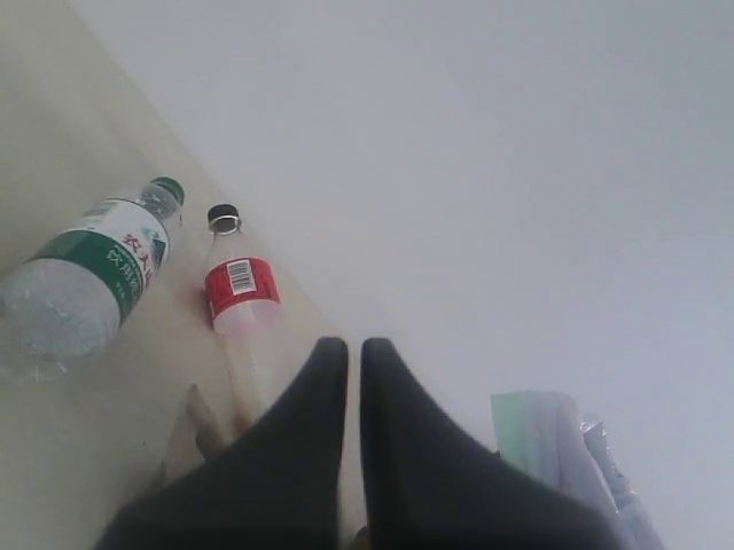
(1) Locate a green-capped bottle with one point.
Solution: x=86, y=281
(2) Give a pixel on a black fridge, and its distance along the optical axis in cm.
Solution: not in view
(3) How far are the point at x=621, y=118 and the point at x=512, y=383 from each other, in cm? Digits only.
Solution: 41.0
